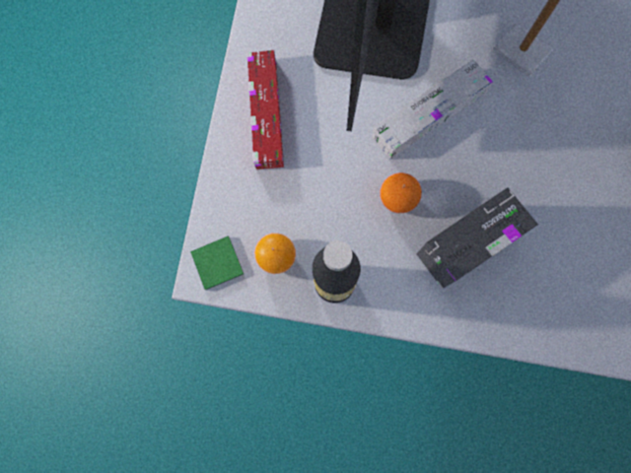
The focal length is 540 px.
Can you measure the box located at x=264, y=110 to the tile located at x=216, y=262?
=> 24.5 centimeters.
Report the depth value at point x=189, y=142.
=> 157.9 centimeters.
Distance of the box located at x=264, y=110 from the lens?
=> 82.2 centimeters.
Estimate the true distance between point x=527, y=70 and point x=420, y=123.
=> 19.6 centimeters.
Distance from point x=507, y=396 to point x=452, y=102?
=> 89.9 centimeters.
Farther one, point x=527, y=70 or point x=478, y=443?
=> Point x=478, y=443.
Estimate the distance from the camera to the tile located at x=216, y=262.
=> 79.6 centimeters.
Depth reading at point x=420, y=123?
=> 80.8 centimeters.
